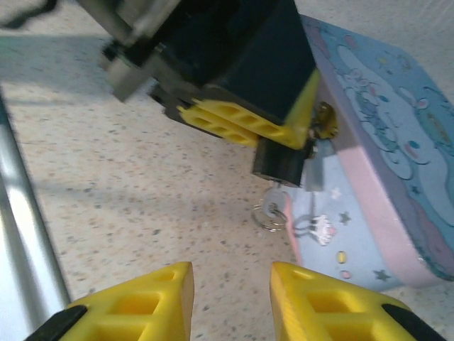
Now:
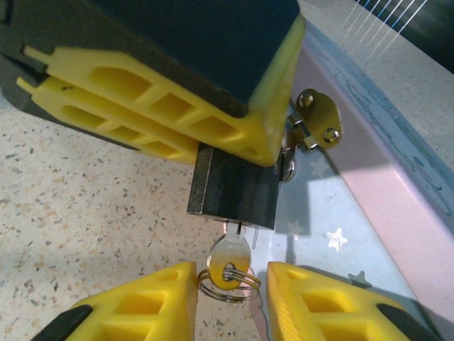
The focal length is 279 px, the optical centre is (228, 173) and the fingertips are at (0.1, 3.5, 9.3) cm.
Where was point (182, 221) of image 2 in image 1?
[246, 178]
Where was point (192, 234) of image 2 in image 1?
[252, 186]
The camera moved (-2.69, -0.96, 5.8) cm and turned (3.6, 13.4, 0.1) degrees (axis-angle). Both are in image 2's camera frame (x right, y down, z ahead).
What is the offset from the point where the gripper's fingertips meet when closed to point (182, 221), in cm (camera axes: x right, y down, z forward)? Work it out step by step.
Same point in image 1: (246, 178)
Lens distortion: small
Corrected for the turn = (246, 178) rotated by (-3.6, -13.4, -0.1) degrees = (180, 196)
Shift in y = 196 - 221 = -25 px
Pixels from centre = 196 - 173 = 23 px
Depth = (focal length * move down - pixels from centre * move ahead) / shift = (279 * (-0.96) - 23 * 5.8) / (-25) = (-267.84 - 133.4) / (-25) = -401.24 / (-25) = 16.0 cm
Right of the camera = (x - centre x) * depth / focal length = (182 - 228) * 16.0 / 279 = -2.6 cm
Down from the camera = (y - centre y) * depth / focal length = (221 - 173) * 16.0 / 279 = 2.8 cm
Offset = (right, down, depth) - fingertips = (-2.6, 2.8, 16.0) - (0.1, 3.5, 9.3) = (-2.7, -0.7, 6.7) cm
Would closing now pinch that exact spot? no
